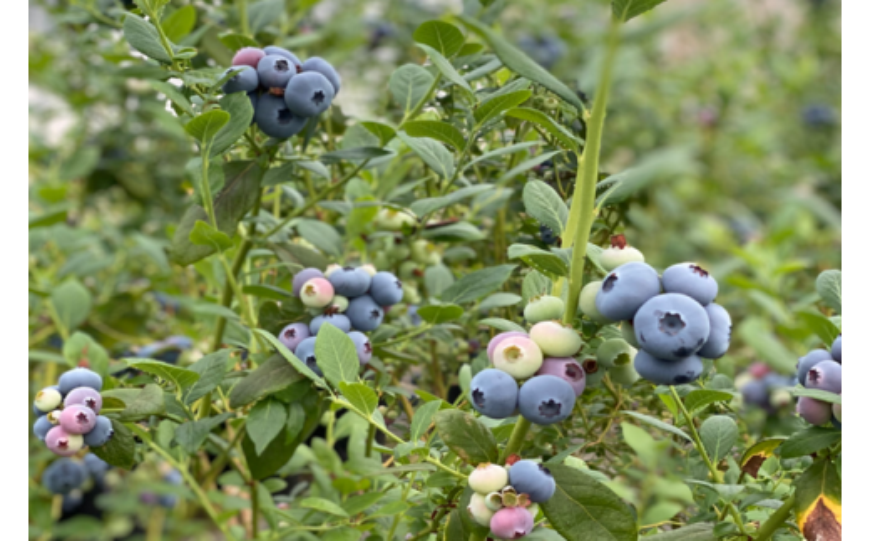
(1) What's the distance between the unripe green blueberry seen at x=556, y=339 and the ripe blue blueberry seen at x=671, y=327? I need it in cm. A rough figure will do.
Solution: 3 centimeters
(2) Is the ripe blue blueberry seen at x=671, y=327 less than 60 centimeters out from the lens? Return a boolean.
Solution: true
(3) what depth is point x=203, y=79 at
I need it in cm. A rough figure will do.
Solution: 35 centimeters
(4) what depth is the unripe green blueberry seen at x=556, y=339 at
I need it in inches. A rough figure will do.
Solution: 12 inches
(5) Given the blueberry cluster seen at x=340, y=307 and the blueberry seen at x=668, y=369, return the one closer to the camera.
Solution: the blueberry
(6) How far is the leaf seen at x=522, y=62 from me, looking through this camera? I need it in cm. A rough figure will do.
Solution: 28 centimeters
